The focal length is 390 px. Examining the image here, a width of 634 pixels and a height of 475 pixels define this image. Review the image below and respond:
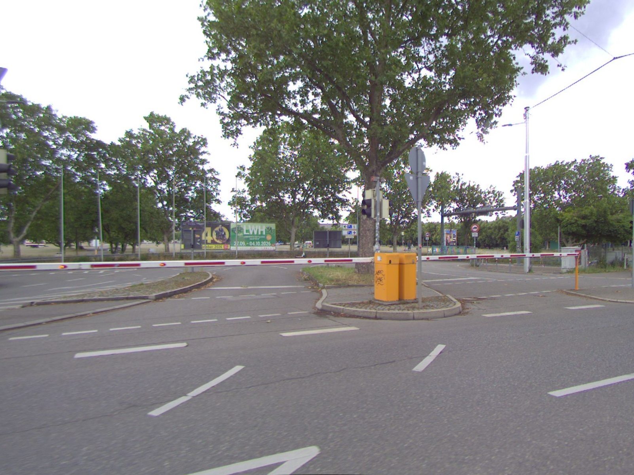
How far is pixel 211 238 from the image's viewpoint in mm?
41606

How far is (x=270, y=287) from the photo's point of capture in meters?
13.2

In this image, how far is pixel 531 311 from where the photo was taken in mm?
8732

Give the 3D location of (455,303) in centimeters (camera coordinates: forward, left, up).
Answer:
(891, -320, -145)

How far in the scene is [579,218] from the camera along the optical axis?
24.2 metres

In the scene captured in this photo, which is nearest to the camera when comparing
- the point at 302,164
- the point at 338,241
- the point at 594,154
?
the point at 338,241

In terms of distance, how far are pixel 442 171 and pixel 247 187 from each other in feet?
75.5

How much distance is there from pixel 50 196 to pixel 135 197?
7378mm

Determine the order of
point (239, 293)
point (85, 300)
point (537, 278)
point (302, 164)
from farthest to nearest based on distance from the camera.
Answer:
1. point (302, 164)
2. point (537, 278)
3. point (239, 293)
4. point (85, 300)

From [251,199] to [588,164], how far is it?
4692 cm

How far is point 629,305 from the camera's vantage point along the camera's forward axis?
9878mm

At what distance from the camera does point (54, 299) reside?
31.4 ft

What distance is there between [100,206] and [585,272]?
4151cm

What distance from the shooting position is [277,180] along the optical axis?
42009 millimetres

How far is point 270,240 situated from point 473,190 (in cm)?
2525

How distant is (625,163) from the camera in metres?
30.7

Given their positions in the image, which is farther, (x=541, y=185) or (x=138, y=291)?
(x=541, y=185)

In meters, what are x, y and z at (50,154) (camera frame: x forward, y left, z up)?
(34.25, 23.02, 6.89)

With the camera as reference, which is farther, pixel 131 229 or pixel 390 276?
pixel 131 229

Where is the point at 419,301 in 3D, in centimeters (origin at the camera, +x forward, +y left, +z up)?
(877, -233, -139)

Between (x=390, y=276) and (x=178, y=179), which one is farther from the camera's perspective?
(x=178, y=179)

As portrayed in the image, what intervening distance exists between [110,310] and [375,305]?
580 centimetres

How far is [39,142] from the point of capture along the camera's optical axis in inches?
1362
